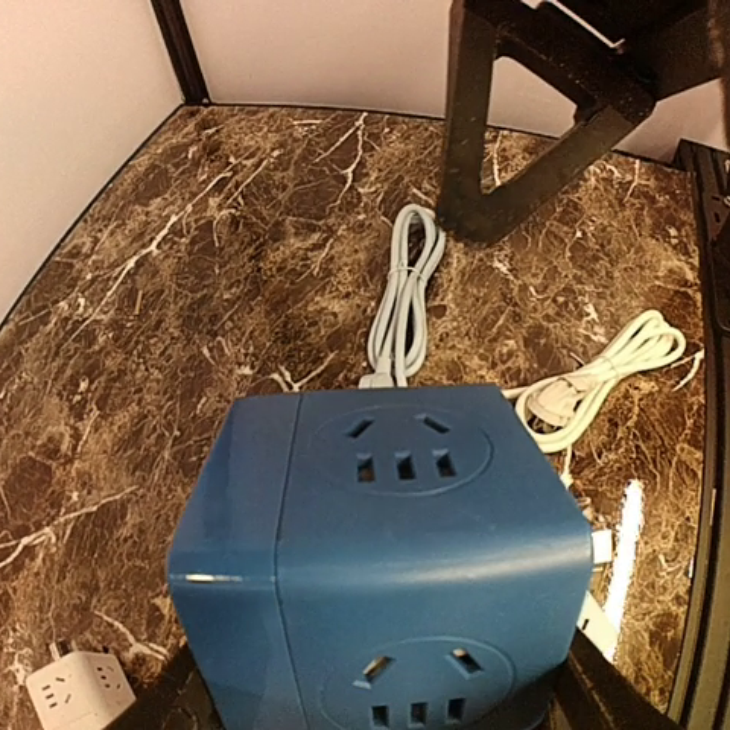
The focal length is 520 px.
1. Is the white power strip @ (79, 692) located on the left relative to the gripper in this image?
yes
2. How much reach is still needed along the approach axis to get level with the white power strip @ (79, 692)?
Close to 79 mm.
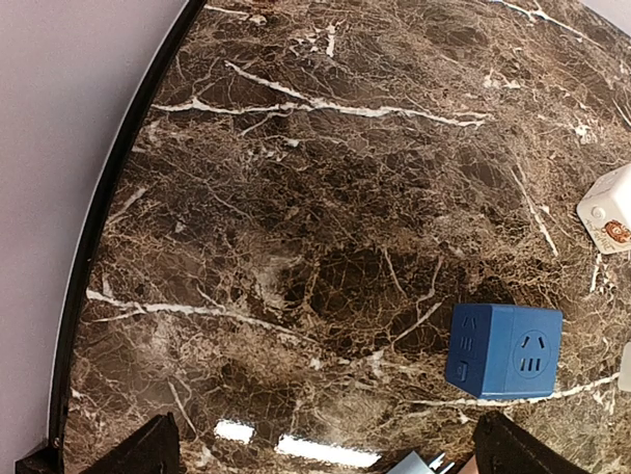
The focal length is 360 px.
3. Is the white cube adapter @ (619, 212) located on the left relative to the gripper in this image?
no
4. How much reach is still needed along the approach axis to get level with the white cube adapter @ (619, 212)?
Close to 152 mm.
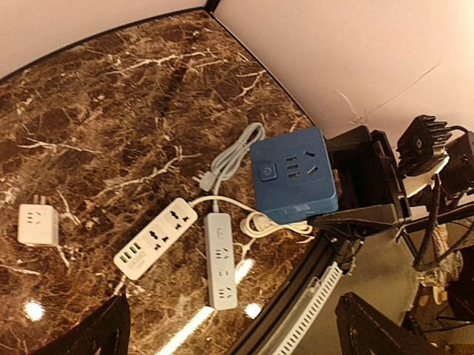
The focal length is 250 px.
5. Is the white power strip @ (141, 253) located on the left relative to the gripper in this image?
yes
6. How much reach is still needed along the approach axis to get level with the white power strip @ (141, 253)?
Close to 227 mm.
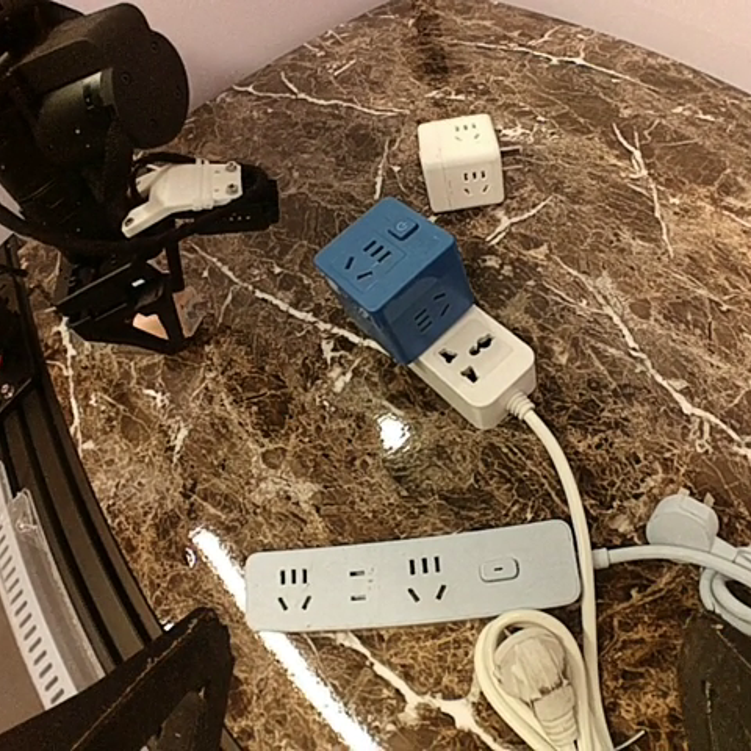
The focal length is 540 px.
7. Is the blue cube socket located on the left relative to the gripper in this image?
yes
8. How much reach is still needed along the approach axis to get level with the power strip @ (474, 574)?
Close to 121 mm.
